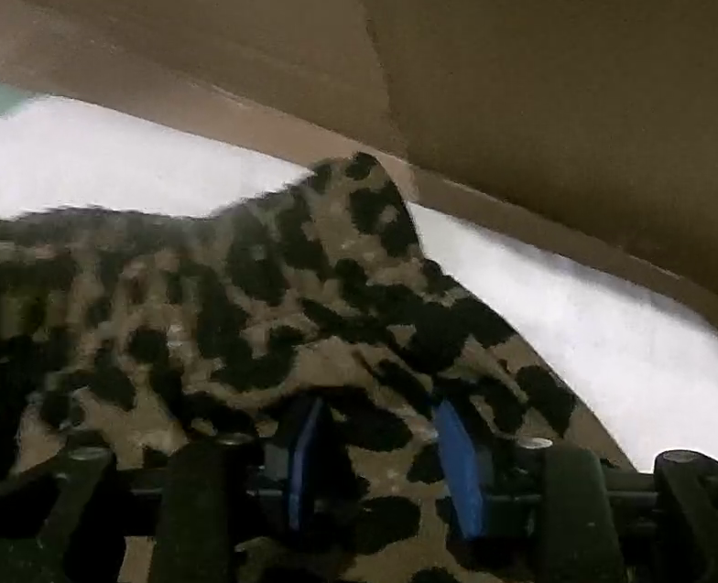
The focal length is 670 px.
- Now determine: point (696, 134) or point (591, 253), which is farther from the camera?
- Point (591, 253).
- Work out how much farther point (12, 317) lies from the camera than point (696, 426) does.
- 2.6 centimetres.
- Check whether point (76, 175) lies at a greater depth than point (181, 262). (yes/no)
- Yes.
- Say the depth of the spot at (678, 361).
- 16.2 centimetres.
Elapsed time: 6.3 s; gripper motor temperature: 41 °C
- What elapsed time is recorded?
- The recorded elapsed time is 6.3 s.
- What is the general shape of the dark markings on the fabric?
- The dark markings are irregular, rounded blotches.
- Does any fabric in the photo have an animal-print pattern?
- Yes, it does.
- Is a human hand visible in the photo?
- No, there is none.
